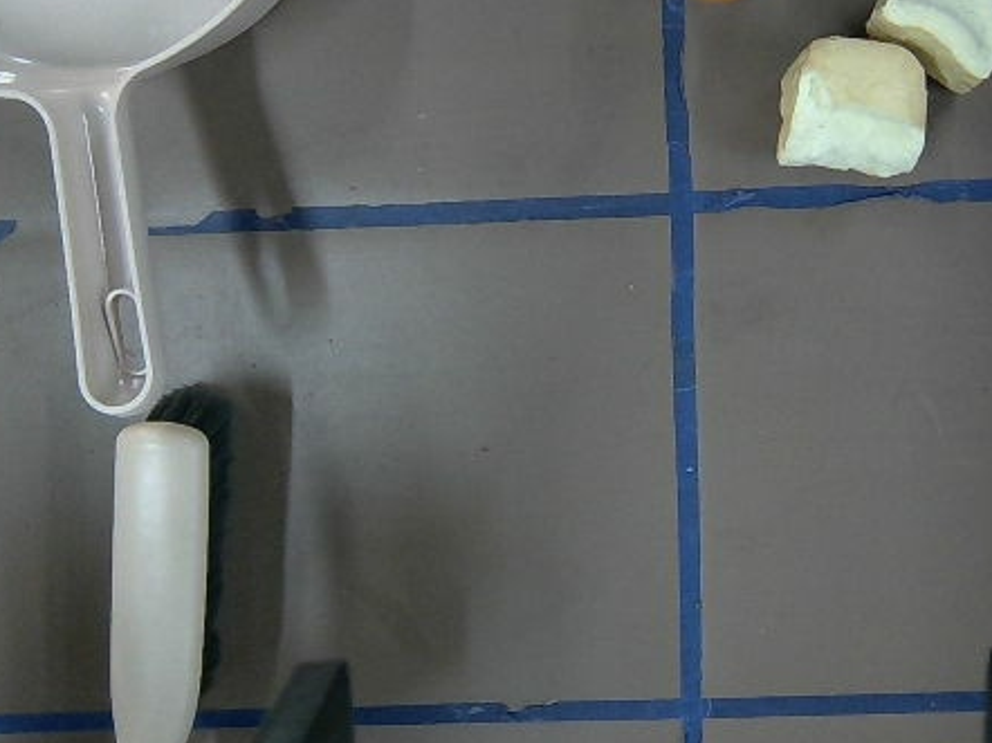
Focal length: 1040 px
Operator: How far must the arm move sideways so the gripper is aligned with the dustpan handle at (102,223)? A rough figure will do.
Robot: For the dustpan handle at (102,223): 20 centimeters left.
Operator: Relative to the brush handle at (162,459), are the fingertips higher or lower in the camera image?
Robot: The fingertips are lower in the camera image.
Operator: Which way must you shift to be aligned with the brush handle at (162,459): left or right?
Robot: Left, as far as I can tell.
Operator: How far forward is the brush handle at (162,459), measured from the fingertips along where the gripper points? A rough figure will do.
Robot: Approximately 26 centimeters.
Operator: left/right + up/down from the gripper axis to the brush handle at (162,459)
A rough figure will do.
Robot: Move 18 centimeters left and 4 centimeters down.
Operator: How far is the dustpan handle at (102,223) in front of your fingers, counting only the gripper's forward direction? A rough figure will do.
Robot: About 24 centimeters, forward only.
